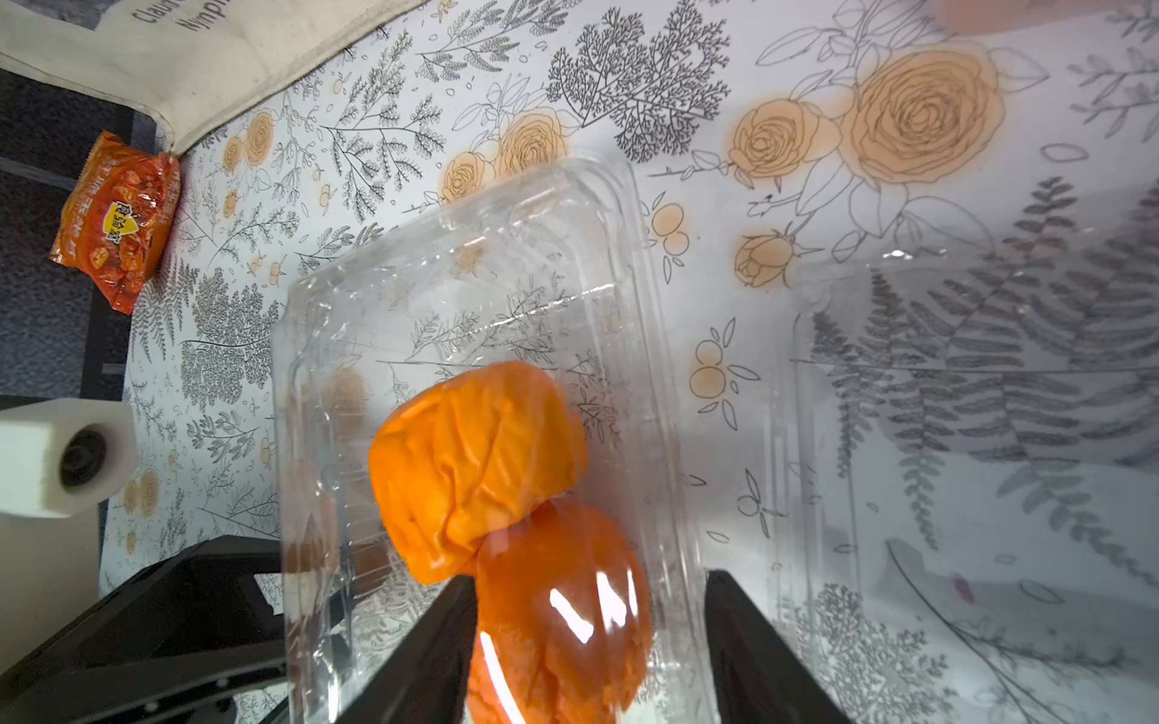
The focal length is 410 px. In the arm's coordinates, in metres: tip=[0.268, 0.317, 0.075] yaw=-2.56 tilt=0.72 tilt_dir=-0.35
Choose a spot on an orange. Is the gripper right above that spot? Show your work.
Orange: pixel (480, 448)
Going straight down, the gripper lands at: (668, 525)
Error right in the image ≈ -0.041 m
Error up in the image ≈ 0.029 m
Image right, in the arm's axes = (cos(yaw), sin(yaw)) = (cos(-2.56), sin(-2.56)) = (-0.836, -0.549)
Image up, in the arm's axes = (-sin(yaw), cos(yaw)) = (0.549, -0.836)
Move = error right × image right + error up × image up = -0.041 × (-0.836, -0.549) + 0.029 × (0.549, -0.836) = (0.050, -0.002) m
Target = tip + move = (0.268, 0.317) + (0.050, -0.002) = (0.318, 0.315) m
Length of the move = √(0.050² + (-0.002)²) = 0.050 m
Lined up (within 0.02 m)? 0.050 ≥ 0.02, so no
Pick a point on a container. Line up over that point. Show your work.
Container: pixel (509, 277)
Going straight down, the gripper lands at: (668, 525)
Error right in the image ≈ -0.076 m
Error up in the image ≈ 0.099 m
Image right, in the arm's axes = (cos(yaw), sin(yaw)) = (cos(-2.56), sin(-2.56)) = (-0.836, -0.549)
Image up, in the arm's axes = (-sin(yaw), cos(yaw)) = (0.549, -0.836)
Move = error right × image right + error up × image up = -0.076 × (-0.836, -0.549) + 0.099 × (0.549, -0.836) = (0.118, -0.041) m
Target = tip + move = (0.268, 0.317) + (0.118, -0.041) = (0.386, 0.276) m
Length of the move = √(0.118² + (-0.041)²) = 0.125 m
Lined up before the move (within 0.02 m)? 0.125 ≥ 0.02, so no
